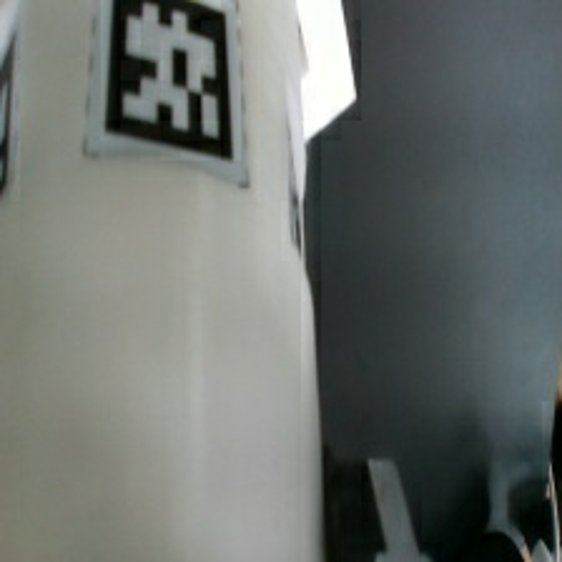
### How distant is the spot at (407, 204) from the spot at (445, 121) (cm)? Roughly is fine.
Somewhere around 4 centimeters.

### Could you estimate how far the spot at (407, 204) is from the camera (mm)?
I'd say 288 millimeters.

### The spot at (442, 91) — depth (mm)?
It's roughly 259 millimeters from the lens.

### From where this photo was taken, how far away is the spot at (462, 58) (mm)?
Approximately 253 millimeters.

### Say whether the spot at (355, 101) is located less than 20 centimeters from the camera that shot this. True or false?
false

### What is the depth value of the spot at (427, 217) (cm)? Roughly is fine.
That's 30 centimeters.

